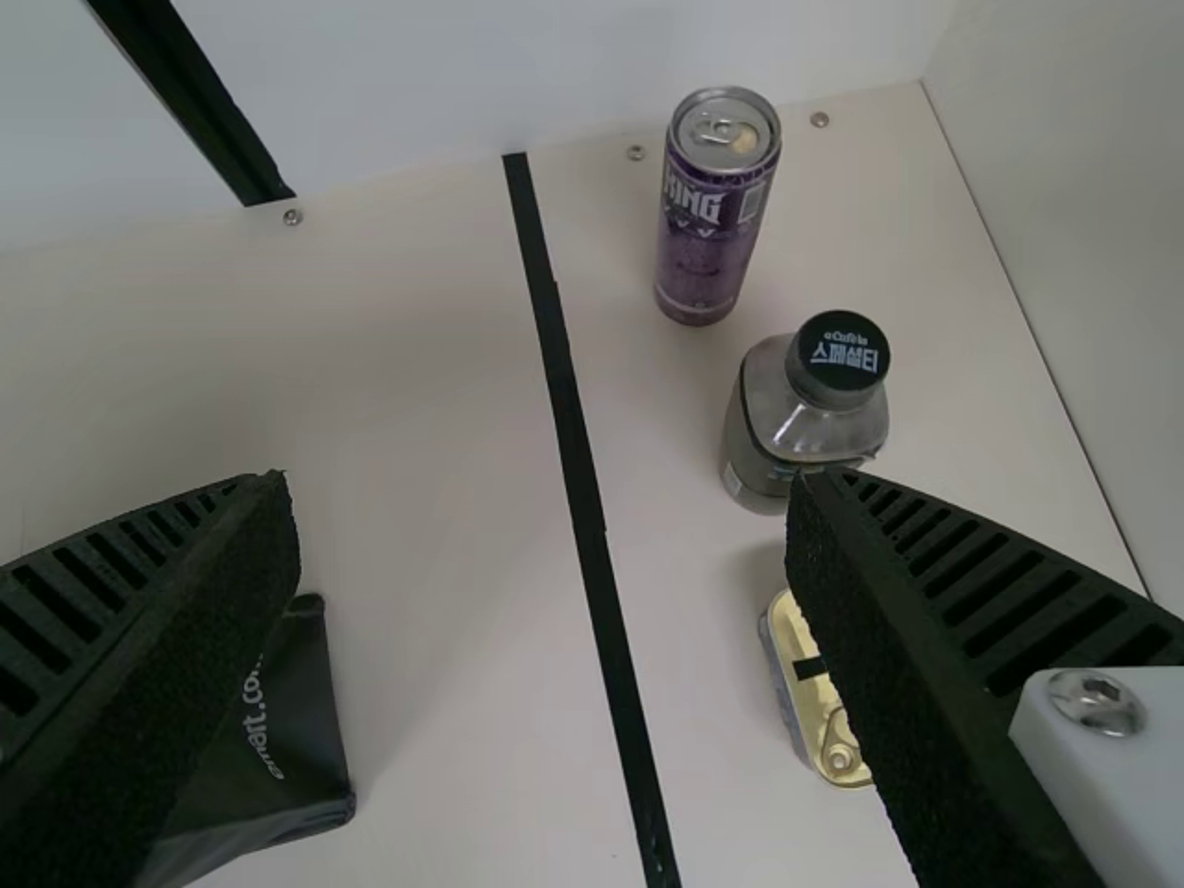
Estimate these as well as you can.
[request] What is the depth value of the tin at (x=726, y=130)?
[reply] 0.353m.
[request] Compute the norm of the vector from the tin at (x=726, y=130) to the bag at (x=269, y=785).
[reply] 0.393m.
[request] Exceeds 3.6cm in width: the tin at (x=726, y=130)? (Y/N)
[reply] Y.
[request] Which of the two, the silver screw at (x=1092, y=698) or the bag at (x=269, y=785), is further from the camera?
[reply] The bag.
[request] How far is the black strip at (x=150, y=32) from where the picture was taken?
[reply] 0.398m.
